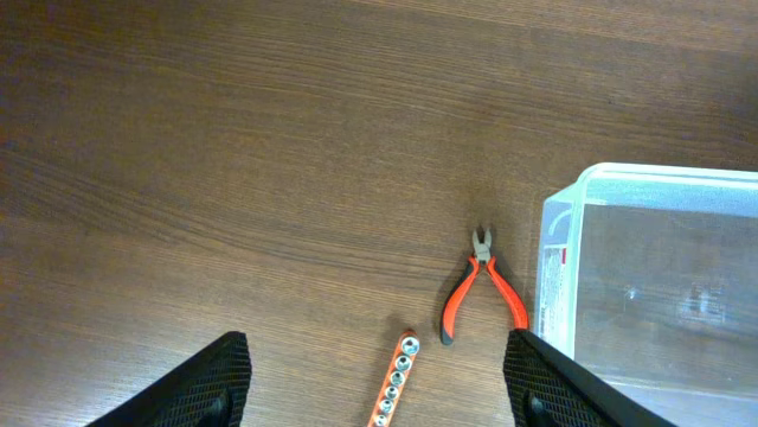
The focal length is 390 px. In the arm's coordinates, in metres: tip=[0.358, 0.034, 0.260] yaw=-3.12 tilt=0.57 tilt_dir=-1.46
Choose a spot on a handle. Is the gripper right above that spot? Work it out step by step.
Handle: at (462, 288)
Going straight down, the gripper lands at: (395, 282)
Error right in the picture: about 0.061 m
Error up in the picture: about -0.004 m
Picture right, in the arm's axes = (cos(yaw), sin(yaw)) = (cos(-3.12), sin(-3.12)) = (-1.000, -0.022)
Picture up, in the arm's axes = (-sin(yaw), cos(yaw)) = (0.022, -1.000)
Move = error right * picture right + error up * picture up = 0.061 * (-1.000, -0.022) + (-0.004) * (0.022, -1.000) = (-0.061, 0.003) m
Target = tip + move = (0.358, 0.034) + (-0.061, 0.003) = (0.297, 0.037) m
Length of the move = sqrt((-0.061)^2 + 0.003^2) = 0.061 m
Lined up (within 0.02 m)? 0.061 >= 0.02, so no
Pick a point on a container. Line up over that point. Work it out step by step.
Container: at (646, 310)
Going straight down, the gripper lands at: (395, 282)
Error right in the picture: about 0.231 m
Error up in the picture: about -0.023 m
Picture right, in the arm's axes = (cos(yaw), sin(yaw)) = (cos(-3.12), sin(-3.12)) = (-1.000, -0.022)
Picture up, in the arm's axes = (-sin(yaw), cos(yaw)) = (0.022, -1.000)
Move = error right * picture right + error up * picture up = 0.231 * (-1.000, -0.022) + (-0.023) * (0.022, -1.000) = (-0.232, 0.018) m
Target = tip + move = (0.358, 0.034) + (-0.232, 0.018) = (0.126, 0.052) m
Length of the move = sqrt((-0.232)^2 + 0.018^2) = 0.233 m
Lined up before moving (within 0.02 m)? 0.233 >= 0.02, so no
